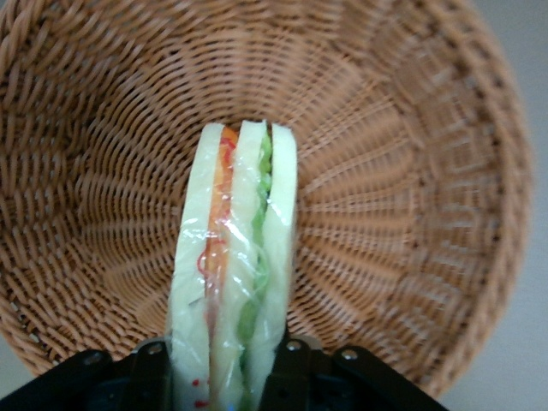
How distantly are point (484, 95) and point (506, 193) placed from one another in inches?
1.85

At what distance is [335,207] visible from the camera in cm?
20.4

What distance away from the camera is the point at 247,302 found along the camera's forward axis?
0.117m

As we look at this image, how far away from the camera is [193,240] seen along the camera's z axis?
0.122 metres

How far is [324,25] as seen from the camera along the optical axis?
18.0cm

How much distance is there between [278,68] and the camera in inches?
7.57

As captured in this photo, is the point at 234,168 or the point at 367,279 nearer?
the point at 234,168

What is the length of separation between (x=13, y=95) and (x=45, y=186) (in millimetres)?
53

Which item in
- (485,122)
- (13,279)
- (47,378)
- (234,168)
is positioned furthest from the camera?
(13,279)

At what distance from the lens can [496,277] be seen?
0.535 feet

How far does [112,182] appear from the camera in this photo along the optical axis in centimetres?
20.8

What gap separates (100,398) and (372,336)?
0.519ft

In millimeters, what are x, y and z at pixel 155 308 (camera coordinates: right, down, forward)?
(-80, 65, 219)

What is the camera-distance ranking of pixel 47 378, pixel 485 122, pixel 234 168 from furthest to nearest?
1. pixel 485 122
2. pixel 234 168
3. pixel 47 378

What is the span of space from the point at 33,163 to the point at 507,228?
0.256 m

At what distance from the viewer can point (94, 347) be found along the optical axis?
20.6 cm

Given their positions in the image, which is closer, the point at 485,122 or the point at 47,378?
the point at 47,378

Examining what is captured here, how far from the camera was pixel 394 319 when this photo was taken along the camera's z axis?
20.3cm

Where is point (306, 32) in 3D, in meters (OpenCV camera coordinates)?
(0.017, -0.099, 0.186)

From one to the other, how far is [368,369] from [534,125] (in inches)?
7.47

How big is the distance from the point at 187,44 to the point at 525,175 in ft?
0.627

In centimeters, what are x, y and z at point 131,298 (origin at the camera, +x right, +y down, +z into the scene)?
(-9.6, 5.9, 22.0)

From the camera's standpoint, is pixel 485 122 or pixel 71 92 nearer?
pixel 485 122
